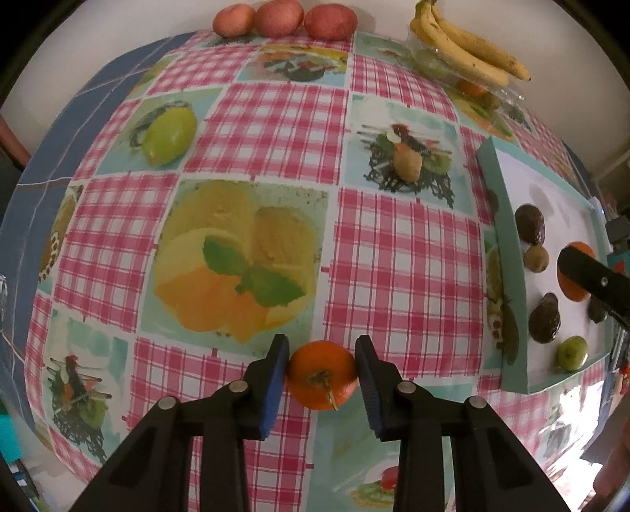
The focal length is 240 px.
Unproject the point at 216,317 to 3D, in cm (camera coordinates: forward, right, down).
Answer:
(12.8, -5.9, 2.3)

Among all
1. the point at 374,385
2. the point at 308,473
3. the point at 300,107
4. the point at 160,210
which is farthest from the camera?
the point at 300,107

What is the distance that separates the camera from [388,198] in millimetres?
157

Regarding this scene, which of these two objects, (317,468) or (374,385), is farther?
(317,468)

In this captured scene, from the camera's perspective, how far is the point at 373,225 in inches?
5.96

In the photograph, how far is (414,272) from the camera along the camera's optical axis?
14.7cm

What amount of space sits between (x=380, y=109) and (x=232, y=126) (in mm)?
131

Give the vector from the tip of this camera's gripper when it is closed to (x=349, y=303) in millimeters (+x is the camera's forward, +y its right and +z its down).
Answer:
(8, 18, -20)

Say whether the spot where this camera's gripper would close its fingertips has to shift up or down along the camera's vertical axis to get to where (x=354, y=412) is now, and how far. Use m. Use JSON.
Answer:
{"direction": "down", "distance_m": 0.043}

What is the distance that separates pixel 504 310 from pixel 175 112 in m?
0.29

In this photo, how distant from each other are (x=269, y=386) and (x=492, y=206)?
0.21m

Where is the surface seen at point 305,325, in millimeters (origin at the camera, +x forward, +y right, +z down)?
(133, -8, 27)

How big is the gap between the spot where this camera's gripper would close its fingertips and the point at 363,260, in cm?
5.5

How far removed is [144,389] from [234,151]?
177 millimetres

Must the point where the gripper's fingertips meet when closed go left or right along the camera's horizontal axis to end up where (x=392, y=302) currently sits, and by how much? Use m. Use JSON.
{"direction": "right", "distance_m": 0.045}

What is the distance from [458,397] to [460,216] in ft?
0.44

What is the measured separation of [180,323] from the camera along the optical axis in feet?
0.41

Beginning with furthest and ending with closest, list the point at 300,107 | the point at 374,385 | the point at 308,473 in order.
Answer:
the point at 300,107 > the point at 308,473 > the point at 374,385

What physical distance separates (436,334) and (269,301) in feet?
0.35

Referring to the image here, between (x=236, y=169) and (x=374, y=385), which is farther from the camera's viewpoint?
(x=236, y=169)

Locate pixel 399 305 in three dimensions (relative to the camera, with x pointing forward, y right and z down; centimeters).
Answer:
(14.1, 4.9, 1.7)

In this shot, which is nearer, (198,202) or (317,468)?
(317,468)

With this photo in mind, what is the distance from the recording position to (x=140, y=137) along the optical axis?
0.15 meters

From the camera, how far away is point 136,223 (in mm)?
135

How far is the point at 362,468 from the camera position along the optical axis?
0.11 metres

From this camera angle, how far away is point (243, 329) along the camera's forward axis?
0.13 meters

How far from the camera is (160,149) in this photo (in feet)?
0.42
